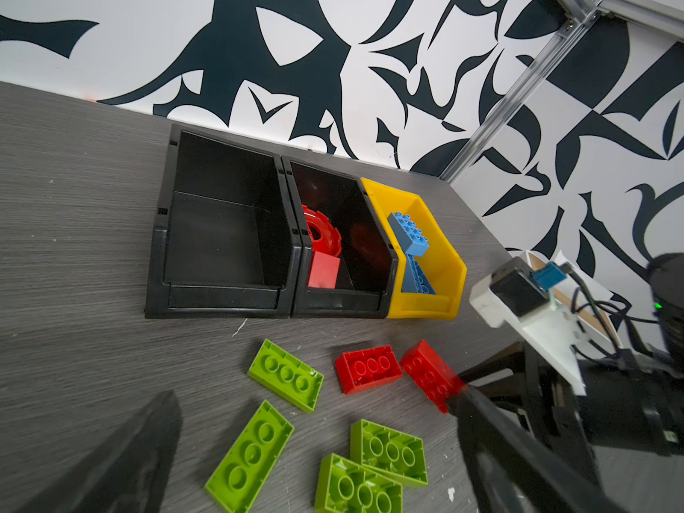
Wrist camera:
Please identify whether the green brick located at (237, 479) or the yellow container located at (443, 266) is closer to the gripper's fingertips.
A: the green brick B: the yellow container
A
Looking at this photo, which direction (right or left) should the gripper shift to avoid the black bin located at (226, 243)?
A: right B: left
A
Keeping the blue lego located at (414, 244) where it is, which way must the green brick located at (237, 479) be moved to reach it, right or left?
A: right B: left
A
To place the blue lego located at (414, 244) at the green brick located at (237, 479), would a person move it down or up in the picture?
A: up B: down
B
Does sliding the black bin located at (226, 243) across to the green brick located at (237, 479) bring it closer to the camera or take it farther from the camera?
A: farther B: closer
B
